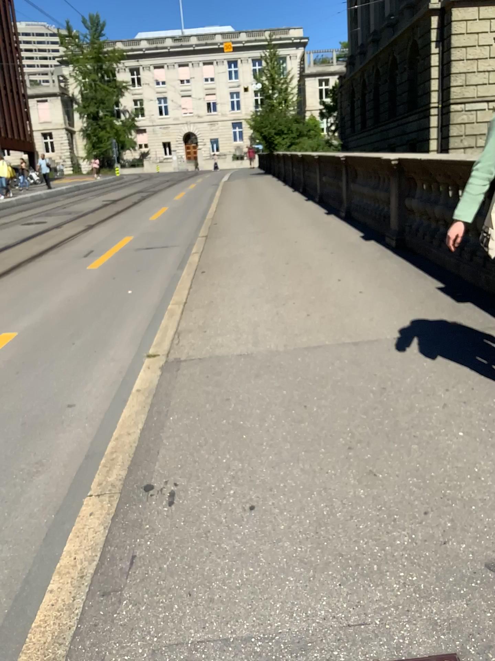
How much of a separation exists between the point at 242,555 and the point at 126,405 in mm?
1504

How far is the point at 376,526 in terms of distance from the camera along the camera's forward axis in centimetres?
198

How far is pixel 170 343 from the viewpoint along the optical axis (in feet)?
13.4

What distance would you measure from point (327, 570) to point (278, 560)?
0.17 m

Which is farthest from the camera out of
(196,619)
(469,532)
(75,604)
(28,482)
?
(28,482)

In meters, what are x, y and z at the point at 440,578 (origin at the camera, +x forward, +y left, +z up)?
(1.73, -0.60, -0.78)

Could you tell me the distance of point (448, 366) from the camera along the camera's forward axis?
329 centimetres

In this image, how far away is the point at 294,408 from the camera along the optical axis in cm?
294

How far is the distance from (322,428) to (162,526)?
0.94 m

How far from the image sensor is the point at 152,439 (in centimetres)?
277

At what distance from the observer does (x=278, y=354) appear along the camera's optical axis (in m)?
3.75

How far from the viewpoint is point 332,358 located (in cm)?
358

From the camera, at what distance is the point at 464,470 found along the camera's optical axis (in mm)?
2254

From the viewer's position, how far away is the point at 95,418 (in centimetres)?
321

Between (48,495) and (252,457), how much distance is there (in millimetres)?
941

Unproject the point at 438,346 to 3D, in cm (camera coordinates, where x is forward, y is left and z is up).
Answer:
(361, -123, -11)

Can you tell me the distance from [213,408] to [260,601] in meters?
1.40

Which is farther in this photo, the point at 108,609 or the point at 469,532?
the point at 469,532

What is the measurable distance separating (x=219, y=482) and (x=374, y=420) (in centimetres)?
85

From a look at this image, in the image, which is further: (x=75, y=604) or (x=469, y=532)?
(x=469, y=532)

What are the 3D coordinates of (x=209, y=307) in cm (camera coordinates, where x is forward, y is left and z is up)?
(474, 34, 18)

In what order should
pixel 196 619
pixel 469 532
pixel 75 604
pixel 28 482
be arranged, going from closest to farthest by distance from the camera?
pixel 196 619 < pixel 75 604 < pixel 469 532 < pixel 28 482
